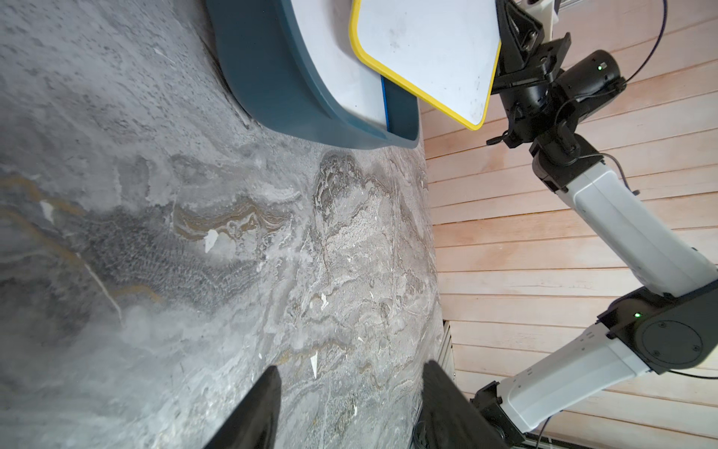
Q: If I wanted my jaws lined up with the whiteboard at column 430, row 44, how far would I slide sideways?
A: Right 2.6 inches.
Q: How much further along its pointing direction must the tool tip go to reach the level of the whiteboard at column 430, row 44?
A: 7.8 inches.
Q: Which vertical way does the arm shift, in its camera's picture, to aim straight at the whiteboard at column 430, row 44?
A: Up.
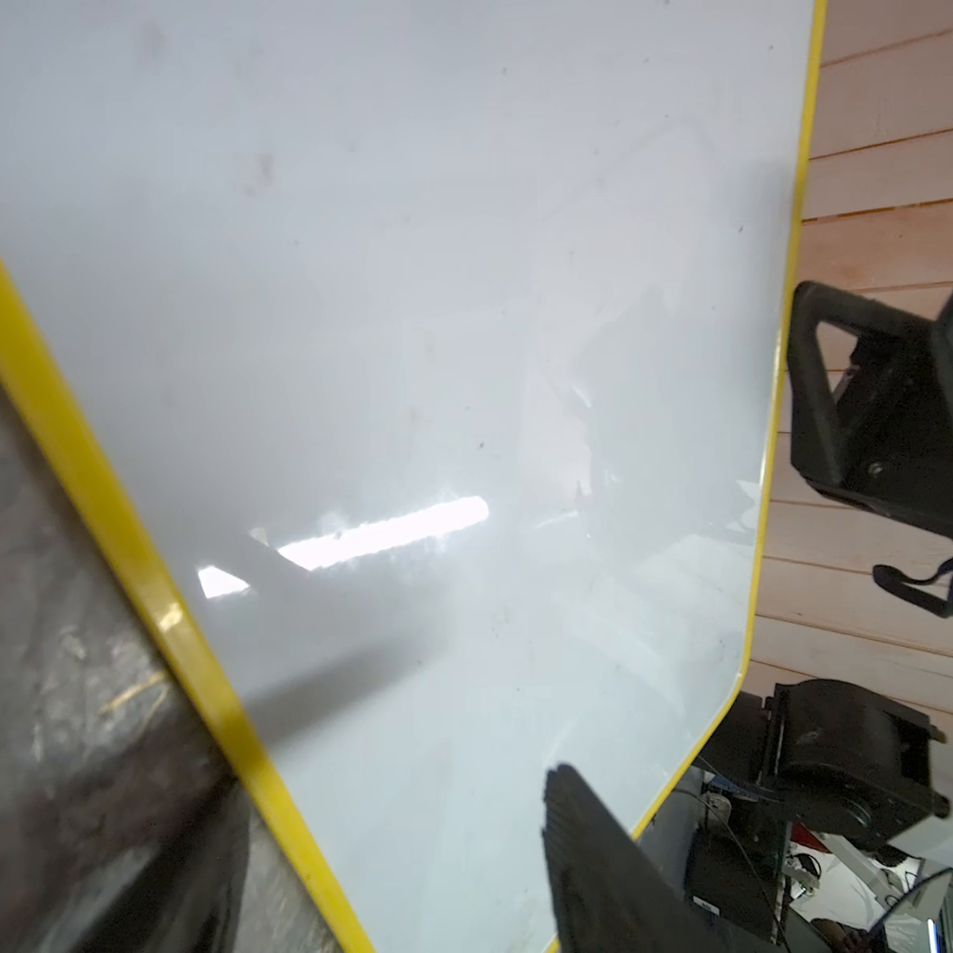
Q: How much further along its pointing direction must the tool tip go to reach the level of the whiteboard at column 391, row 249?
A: 1.3 inches.
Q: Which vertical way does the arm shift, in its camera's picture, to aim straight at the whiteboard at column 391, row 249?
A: Up.
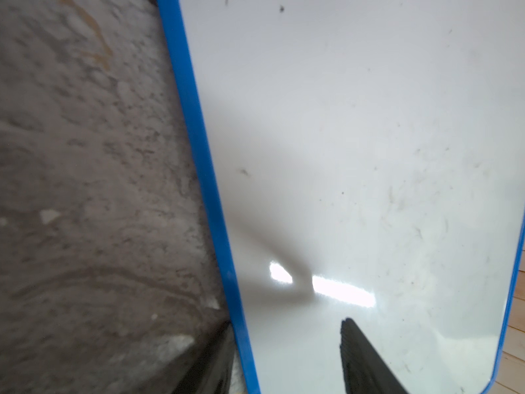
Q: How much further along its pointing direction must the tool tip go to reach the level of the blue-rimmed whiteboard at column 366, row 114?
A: 1.8 inches.
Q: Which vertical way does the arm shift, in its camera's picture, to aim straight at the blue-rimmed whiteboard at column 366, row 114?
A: Up.
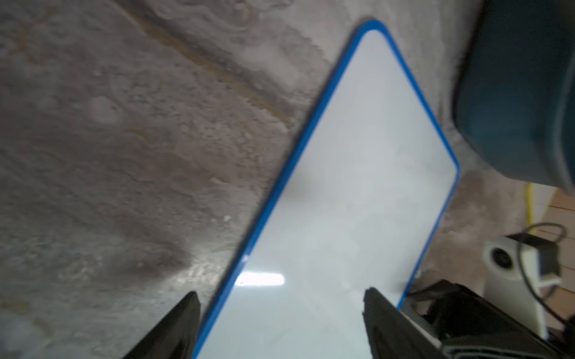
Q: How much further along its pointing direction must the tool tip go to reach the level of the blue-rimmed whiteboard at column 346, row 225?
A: 2.8 inches.
